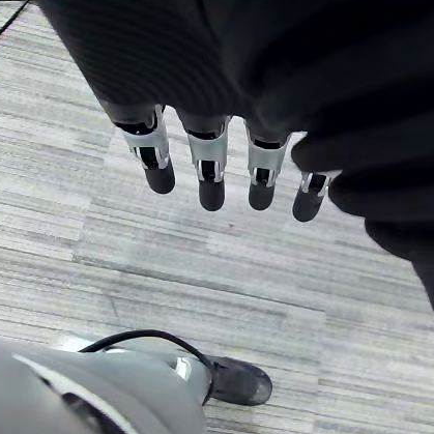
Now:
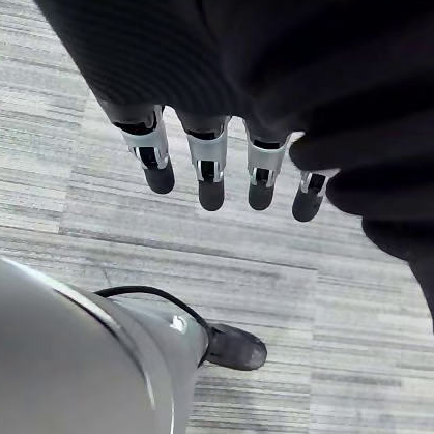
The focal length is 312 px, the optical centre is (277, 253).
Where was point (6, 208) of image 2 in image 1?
[25, 234]
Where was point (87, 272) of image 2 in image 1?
[95, 301]
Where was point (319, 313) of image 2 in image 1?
[325, 357]
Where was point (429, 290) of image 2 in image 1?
on the gripper
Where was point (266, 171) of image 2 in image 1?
on the gripper
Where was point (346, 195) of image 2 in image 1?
on the gripper
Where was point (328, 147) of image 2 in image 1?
on the gripper
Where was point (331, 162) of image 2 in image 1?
on the gripper
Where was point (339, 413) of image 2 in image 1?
out of view
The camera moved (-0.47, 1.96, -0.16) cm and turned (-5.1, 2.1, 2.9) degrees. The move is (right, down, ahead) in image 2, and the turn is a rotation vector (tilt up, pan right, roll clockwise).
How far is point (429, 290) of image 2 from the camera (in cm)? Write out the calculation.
Same point in image 1: it moves with the camera, so can't triangulate
Estimated depth ≈ 10.7 cm
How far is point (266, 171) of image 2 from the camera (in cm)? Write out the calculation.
Same point in image 1: it moves with the camera, so can't triangulate
Estimated depth ≈ 18.6 cm
